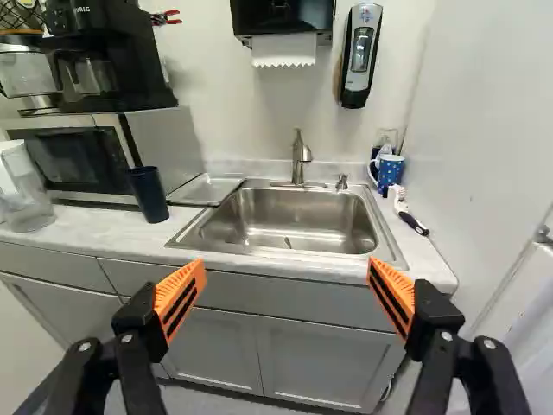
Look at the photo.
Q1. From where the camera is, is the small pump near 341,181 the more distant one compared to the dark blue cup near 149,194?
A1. yes

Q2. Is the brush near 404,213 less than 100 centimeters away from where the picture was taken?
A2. yes

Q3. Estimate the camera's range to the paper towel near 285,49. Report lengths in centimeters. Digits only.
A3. 62.1

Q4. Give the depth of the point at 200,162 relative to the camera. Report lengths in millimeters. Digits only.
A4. 997

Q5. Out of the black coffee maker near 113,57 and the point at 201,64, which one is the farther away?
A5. point at 201,64

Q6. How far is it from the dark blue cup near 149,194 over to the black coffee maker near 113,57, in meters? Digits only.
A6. 0.462

